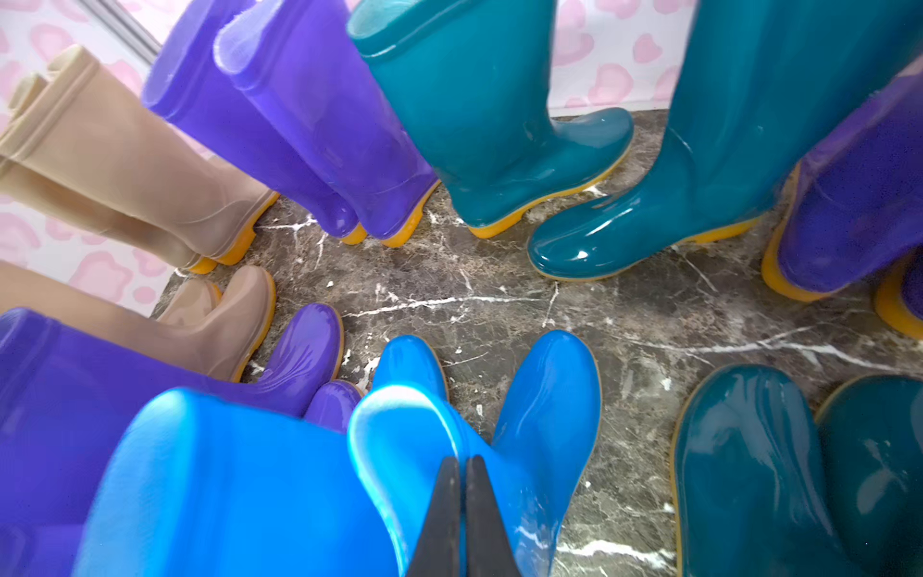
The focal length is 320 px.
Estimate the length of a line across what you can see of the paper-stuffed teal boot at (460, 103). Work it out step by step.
Actual span: about 13.2 cm
Edge pixels: (409, 135), (551, 47)
Apparent span = sqrt((551 - 409)^2 + (135 - 47)^2) = 167 px
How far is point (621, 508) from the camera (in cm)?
29.5
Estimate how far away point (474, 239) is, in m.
0.445
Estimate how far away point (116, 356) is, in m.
0.237
